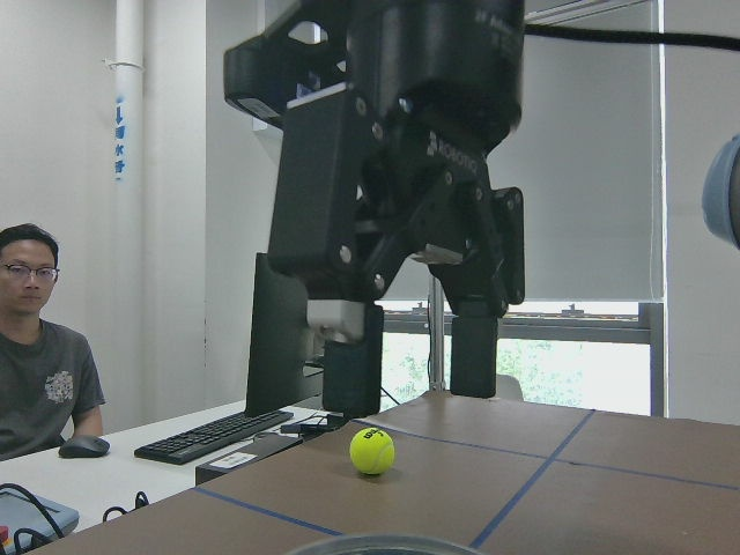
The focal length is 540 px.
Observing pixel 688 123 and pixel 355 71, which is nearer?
pixel 355 71

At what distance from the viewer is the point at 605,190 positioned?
240.4 centimetres

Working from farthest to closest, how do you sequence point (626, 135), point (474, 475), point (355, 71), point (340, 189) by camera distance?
1. point (626, 135)
2. point (474, 475)
3. point (355, 71)
4. point (340, 189)

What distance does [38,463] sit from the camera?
115.6 centimetres

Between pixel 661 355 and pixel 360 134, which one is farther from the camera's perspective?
pixel 661 355

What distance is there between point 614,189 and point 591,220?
16.5 cm

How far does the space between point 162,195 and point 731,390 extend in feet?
8.417

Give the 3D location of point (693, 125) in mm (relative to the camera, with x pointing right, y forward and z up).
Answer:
(1330, 2202, 636)

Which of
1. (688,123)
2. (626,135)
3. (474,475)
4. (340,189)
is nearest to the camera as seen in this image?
(340,189)

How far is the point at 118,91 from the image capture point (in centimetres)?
246.8

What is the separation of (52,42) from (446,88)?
2.722 metres

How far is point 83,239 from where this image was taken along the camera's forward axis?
245.1cm

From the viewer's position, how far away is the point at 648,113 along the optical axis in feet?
7.600

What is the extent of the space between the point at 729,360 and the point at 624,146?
3.247 ft

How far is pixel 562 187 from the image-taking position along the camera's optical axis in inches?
97.99

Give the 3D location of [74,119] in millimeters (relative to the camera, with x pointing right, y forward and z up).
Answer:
(-1339, 2427, 727)

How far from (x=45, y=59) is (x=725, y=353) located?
10.208 feet

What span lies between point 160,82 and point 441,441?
2234 mm

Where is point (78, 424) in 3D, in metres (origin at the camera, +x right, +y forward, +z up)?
(-0.908, 1.665, -0.451)

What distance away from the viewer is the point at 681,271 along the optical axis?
2228mm

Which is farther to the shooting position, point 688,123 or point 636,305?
point 636,305

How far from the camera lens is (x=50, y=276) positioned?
160.7 centimetres

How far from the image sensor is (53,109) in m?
2.350
